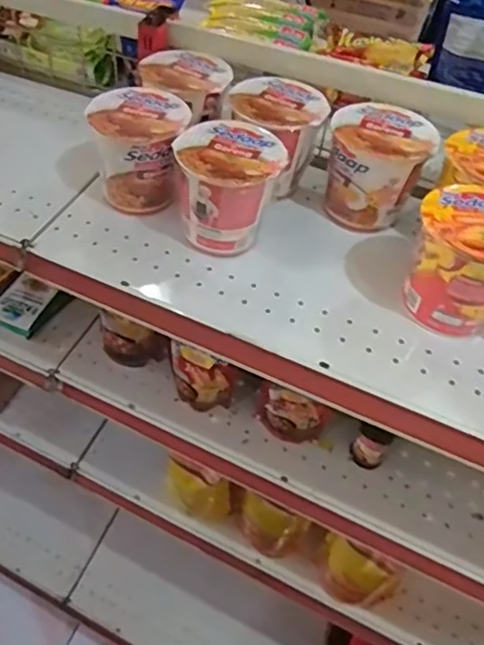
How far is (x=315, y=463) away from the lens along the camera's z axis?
2.572 ft

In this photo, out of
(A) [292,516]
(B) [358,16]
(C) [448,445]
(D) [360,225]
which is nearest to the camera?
(C) [448,445]

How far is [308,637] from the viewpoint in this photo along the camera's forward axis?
4.066ft

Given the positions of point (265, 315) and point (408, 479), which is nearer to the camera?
point (265, 315)

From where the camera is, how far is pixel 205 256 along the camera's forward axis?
64.7 cm

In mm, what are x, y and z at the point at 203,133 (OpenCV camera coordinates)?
(-40, -197, 614)

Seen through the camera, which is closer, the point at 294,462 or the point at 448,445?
the point at 448,445

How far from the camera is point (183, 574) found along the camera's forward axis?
127.9cm

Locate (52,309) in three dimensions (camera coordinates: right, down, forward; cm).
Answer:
(-27.4, -1.8, 85.9)

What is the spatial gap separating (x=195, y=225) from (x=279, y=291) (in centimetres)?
10.9

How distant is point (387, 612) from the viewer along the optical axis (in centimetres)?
96.1

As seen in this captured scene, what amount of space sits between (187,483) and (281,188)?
0.45 m

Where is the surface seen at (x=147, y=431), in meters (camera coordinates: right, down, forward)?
(-0.125, 0.139, 0.804)

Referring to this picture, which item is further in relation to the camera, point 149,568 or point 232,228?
point 149,568

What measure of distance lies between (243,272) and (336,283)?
96mm

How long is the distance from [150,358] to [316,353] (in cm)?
31.0

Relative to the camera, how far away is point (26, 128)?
0.78 meters

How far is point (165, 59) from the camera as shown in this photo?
704 mm

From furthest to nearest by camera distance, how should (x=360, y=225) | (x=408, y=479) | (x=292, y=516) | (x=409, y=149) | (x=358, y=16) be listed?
(x=358, y=16) → (x=292, y=516) → (x=408, y=479) → (x=360, y=225) → (x=409, y=149)

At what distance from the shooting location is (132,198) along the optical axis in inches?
25.87

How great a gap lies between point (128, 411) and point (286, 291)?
0.29 metres

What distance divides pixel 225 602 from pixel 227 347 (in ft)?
2.80

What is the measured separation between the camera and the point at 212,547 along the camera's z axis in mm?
999
